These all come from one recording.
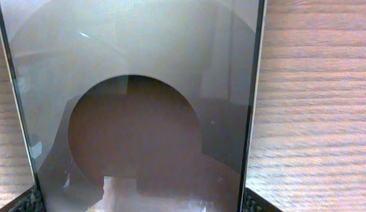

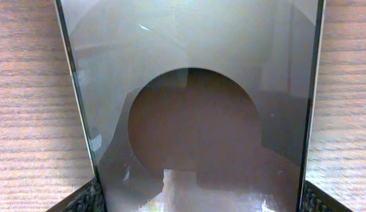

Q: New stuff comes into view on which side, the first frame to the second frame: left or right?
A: Left
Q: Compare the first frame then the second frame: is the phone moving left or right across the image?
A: Right
